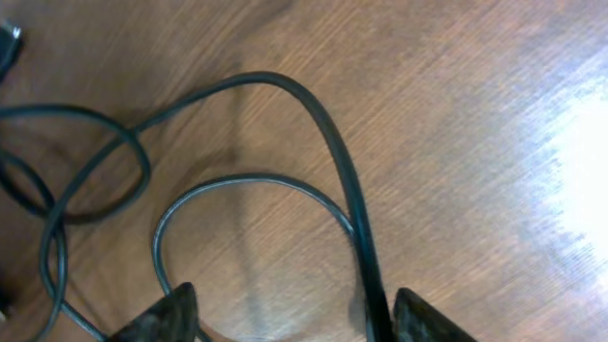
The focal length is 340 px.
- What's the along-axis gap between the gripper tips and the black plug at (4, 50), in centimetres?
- 15.9 centimeters.
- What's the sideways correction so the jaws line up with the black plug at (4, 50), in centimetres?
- Left: 19.0 centimeters.
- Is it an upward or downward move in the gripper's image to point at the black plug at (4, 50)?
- Up.
